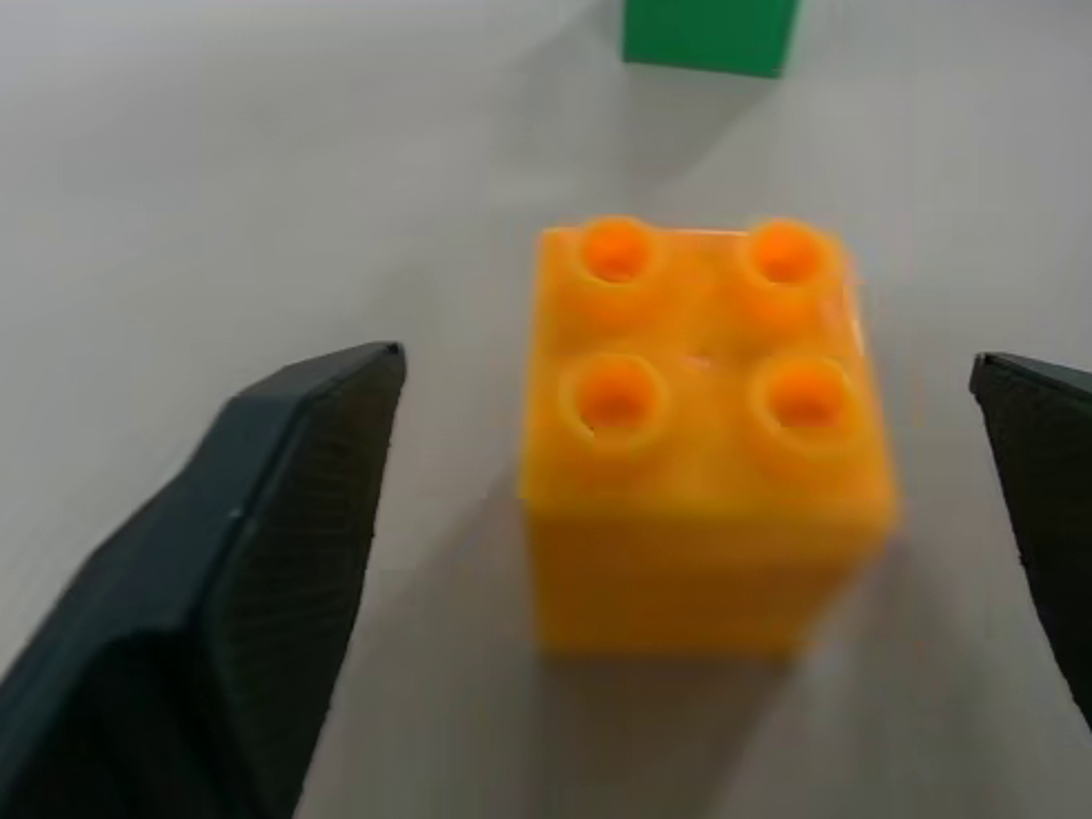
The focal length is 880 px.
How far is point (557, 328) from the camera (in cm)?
9.1
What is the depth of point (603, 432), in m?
0.083
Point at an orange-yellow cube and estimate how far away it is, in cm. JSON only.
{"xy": [706, 457], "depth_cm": 8.2}
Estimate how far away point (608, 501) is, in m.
0.080
